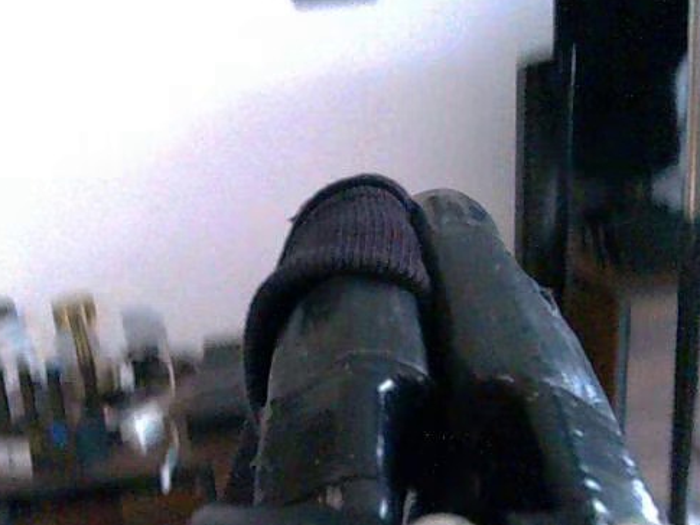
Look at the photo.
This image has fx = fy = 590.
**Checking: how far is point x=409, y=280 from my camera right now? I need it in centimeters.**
6.5 centimeters.

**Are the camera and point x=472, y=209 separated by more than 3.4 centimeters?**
Yep.

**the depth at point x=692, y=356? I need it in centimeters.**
73.2 centimeters.

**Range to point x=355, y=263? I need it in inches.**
2.5 inches.

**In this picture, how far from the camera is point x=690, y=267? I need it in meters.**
0.697 meters.

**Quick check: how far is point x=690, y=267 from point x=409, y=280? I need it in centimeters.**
73.9 centimeters.

